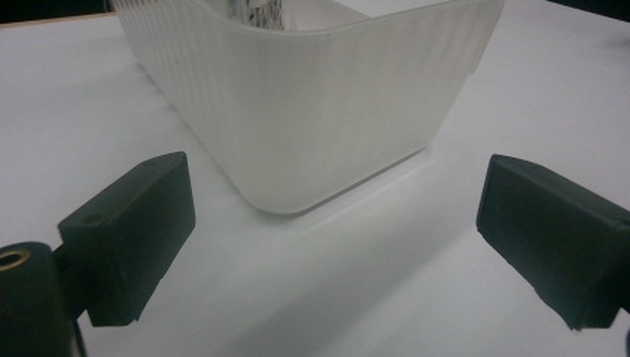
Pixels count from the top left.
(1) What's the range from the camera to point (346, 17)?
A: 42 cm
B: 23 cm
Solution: B
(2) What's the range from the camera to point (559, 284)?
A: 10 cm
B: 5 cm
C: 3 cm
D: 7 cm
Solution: D
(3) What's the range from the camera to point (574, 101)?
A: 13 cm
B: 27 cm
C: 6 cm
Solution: B
